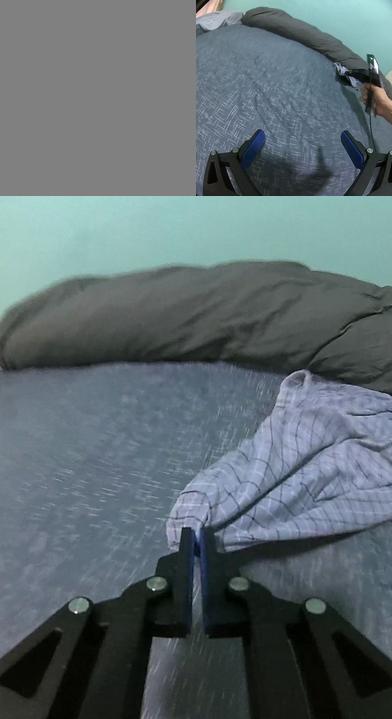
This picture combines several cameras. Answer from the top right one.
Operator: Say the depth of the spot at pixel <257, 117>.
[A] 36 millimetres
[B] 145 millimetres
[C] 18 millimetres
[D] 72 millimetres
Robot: [B] 145 millimetres
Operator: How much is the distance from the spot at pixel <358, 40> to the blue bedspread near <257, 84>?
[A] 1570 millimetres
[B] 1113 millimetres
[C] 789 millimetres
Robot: [B] 1113 millimetres
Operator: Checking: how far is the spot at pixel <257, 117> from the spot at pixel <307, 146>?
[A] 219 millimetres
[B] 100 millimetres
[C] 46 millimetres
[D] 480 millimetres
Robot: [B] 100 millimetres
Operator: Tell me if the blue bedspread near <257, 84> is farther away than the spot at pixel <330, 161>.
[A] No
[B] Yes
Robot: [B] Yes
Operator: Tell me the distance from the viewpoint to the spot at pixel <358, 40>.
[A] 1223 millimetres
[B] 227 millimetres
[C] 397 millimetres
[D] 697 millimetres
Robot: [D] 697 millimetres
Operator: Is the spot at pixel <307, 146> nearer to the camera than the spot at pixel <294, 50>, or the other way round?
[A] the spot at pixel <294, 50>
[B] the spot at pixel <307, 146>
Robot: [B] the spot at pixel <307, 146>
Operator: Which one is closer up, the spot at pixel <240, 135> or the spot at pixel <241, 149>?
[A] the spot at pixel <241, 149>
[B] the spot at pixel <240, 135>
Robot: [A] the spot at pixel <241, 149>
